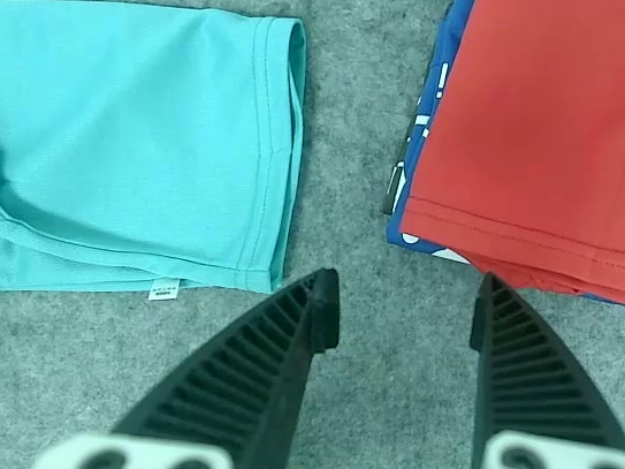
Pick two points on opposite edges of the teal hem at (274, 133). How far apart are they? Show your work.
Real size ~ 13.8 cm
Endpoints: (262, 291), (283, 18)
Apparent size = sqrt((283 - 262)**2 + (291 - 18)**2) = 274 px
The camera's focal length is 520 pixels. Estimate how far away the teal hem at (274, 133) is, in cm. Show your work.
Depth = focal length * real size / apparent size = 520 * 13.8 / 274 = 26.2 cm
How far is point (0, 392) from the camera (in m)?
0.268
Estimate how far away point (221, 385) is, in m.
0.089
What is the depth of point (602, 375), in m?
0.303
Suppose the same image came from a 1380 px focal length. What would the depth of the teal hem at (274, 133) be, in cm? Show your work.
Depth = focal length * real size / apparent size = 1380 * 13.8 / 274 = 69.5 cm
